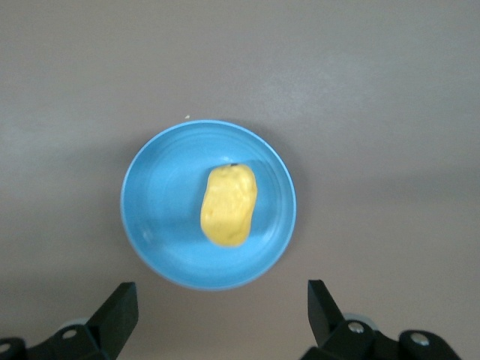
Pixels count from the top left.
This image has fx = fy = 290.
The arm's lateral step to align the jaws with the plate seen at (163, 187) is 7.9 cm left.
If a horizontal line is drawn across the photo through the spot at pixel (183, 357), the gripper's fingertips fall above it.
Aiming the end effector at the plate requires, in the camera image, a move up.
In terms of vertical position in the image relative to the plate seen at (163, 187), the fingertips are further down.
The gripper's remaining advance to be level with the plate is 18.4 cm.
